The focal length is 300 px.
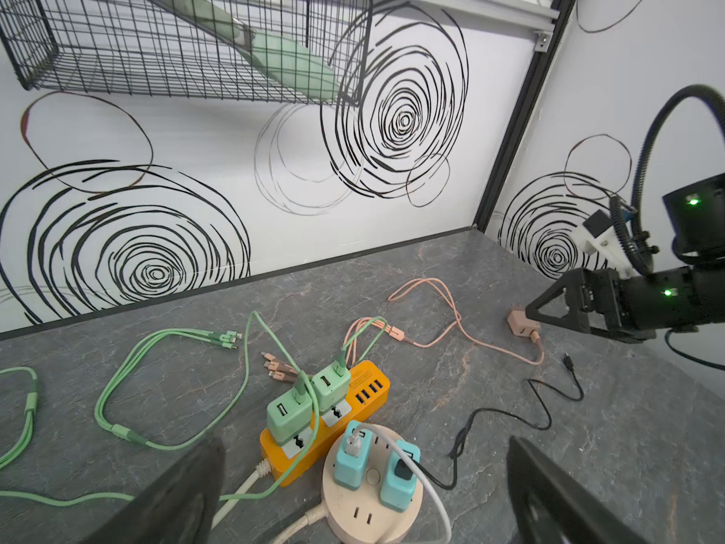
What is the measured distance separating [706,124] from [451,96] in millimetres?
399

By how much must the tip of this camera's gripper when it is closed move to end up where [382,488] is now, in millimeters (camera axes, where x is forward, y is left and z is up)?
(177, -18, -130)

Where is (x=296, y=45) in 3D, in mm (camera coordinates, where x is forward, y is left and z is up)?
(274, 59, 189)

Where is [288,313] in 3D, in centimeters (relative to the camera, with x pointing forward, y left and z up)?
(49.4, 12.0, -6.3)

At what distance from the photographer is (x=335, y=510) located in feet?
0.895

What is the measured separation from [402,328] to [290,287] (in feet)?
0.678

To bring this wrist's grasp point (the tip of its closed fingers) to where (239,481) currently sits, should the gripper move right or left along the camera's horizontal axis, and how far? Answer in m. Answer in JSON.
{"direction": "left", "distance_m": 0.125}

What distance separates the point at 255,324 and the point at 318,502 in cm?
24.9

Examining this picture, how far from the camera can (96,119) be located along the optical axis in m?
0.381

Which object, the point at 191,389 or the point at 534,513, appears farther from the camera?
the point at 191,389

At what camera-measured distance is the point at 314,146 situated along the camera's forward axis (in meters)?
0.530

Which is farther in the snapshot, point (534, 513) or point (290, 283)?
point (290, 283)

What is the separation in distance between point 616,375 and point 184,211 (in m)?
0.725

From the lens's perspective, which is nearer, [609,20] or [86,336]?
[86,336]

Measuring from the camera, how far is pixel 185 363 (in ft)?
1.319

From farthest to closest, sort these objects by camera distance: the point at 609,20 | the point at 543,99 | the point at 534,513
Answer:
the point at 543,99, the point at 609,20, the point at 534,513

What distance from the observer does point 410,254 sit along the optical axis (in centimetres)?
67.1

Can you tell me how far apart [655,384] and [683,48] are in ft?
1.629

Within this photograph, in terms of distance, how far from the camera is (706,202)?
0.897 feet

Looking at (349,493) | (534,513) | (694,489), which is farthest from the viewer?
(694,489)

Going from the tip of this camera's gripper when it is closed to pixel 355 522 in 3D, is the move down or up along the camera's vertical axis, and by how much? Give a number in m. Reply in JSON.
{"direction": "down", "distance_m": 0.157}

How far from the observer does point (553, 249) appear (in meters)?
0.711

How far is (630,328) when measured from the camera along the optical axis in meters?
0.326

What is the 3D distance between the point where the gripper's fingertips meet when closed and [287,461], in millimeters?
251

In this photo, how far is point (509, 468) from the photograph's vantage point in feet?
0.297

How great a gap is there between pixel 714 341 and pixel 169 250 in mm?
913

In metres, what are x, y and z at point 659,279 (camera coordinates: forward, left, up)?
(0.312, -0.308, -0.007)
